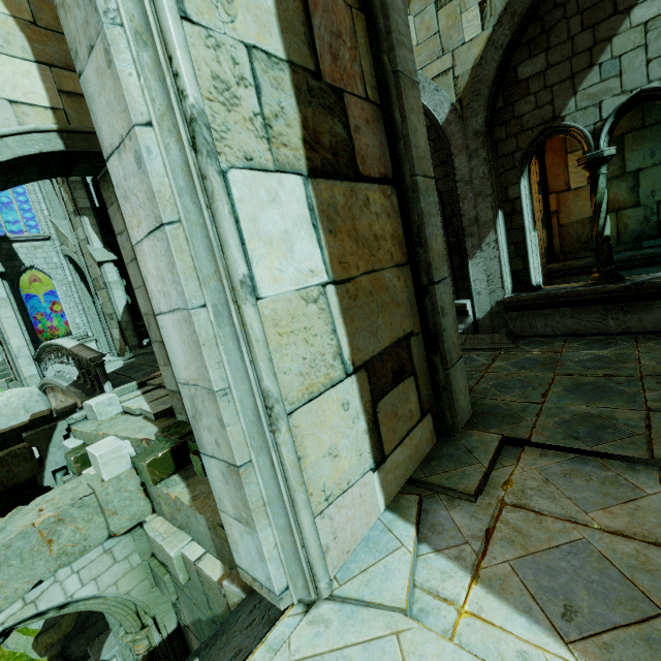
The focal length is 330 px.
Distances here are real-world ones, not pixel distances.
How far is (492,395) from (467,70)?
16.6 ft

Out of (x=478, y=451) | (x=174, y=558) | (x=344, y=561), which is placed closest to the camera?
(x=344, y=561)

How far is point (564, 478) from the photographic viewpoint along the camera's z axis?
2531mm

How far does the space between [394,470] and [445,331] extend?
4.58 ft

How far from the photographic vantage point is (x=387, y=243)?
2.78 metres

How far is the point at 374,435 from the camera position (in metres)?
2.49

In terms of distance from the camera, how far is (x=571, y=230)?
7914mm

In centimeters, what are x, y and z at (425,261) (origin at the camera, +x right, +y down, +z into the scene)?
(86, -62, 299)

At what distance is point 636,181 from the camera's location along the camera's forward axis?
23.0 ft

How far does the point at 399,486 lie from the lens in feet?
8.91

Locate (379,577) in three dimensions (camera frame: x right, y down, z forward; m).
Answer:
(0.30, 1.50, 2.01)

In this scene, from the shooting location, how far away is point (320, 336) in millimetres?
2111

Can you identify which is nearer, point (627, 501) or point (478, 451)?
point (627, 501)

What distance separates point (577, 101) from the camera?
4.59 meters

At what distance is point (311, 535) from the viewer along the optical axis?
1.89 metres

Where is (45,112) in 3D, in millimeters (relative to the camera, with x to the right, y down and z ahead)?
(-3807, -2923, 4422)

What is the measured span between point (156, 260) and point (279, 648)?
2.22m

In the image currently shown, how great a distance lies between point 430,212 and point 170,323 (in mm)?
2468

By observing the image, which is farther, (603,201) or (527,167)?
(527,167)

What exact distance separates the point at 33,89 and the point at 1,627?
21.9ft

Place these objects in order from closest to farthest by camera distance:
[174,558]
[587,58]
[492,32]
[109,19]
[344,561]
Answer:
[109,19] → [344,561] → [174,558] → [587,58] → [492,32]

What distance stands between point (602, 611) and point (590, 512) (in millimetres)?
659
